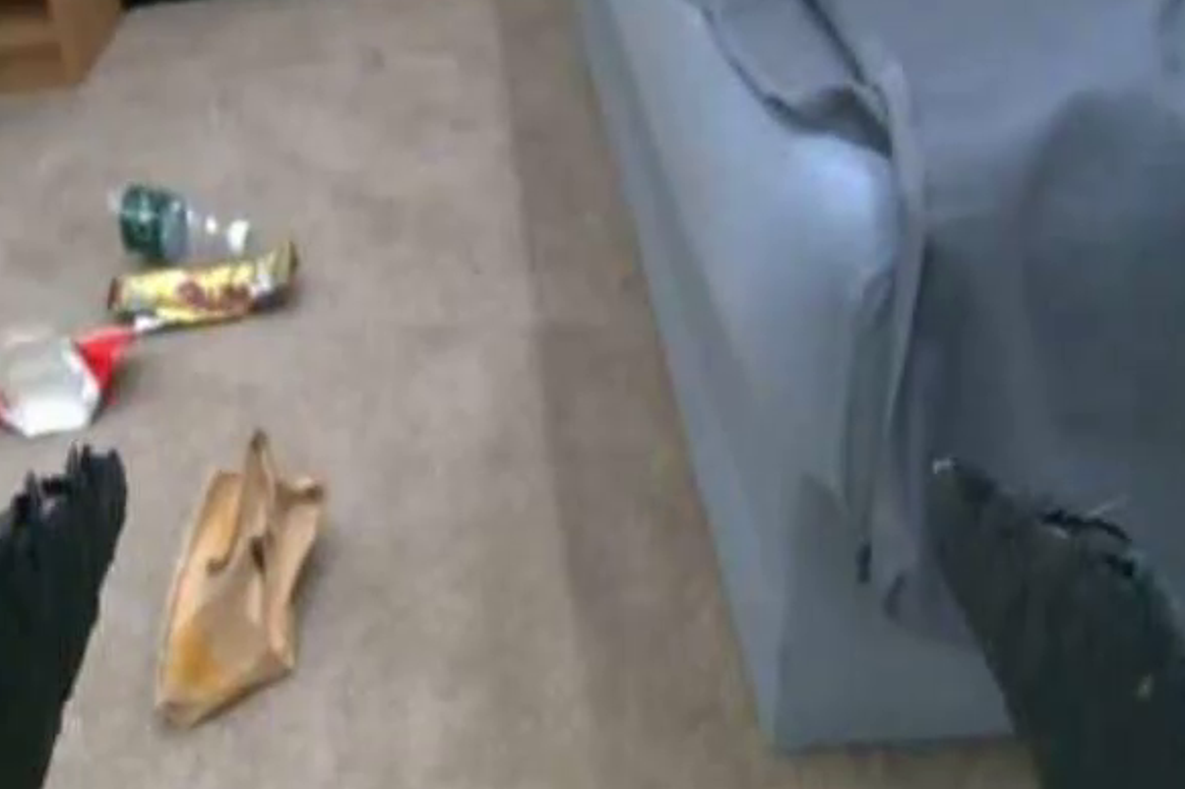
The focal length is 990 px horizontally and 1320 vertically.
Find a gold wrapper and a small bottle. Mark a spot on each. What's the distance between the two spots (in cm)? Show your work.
Gold wrapper: at (208, 293), depth ≈ 106.4 cm
Small bottle: at (161, 222), depth ≈ 111.2 cm
Offset across the image ≈ 9.4 cm
Depth offset = 111.2 − 106.4 = 4.8 cm
Total distance = √(offset across the image² + depth offset²) = √(9.4² + 4.8²) = 10.6 cm
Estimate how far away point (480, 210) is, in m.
1.171
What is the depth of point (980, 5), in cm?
50.7
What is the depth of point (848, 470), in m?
0.462
